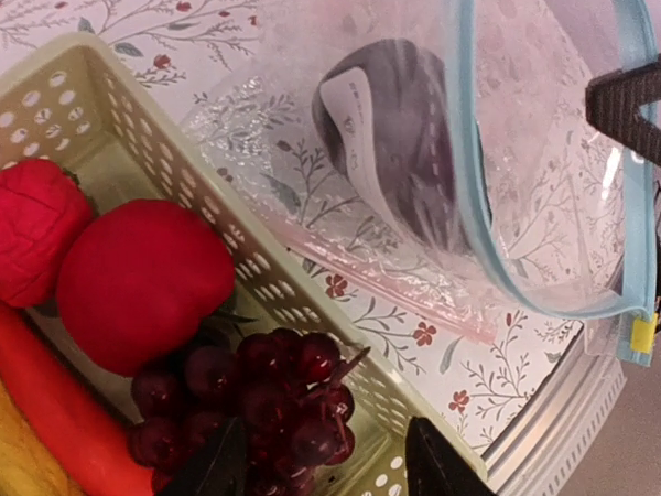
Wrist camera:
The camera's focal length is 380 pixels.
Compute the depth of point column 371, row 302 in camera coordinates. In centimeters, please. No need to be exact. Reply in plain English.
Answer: It's 24 centimeters away.
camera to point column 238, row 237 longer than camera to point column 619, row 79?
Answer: yes
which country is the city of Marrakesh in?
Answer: Morocco
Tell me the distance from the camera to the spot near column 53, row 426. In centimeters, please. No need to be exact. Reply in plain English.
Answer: It's roughly 13 centimeters from the lens.
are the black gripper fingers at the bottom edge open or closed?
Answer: They're open, with a clear gap between the two fingers.
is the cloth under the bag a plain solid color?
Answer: No, it has a floral print with small red flowers and leafy stems.
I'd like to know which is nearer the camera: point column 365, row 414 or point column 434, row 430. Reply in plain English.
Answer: Point column 434, row 430 is closest.
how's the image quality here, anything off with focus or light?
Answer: It's a bit soft and grainy with a pinkish cast, but the main objects are still easy to make out.
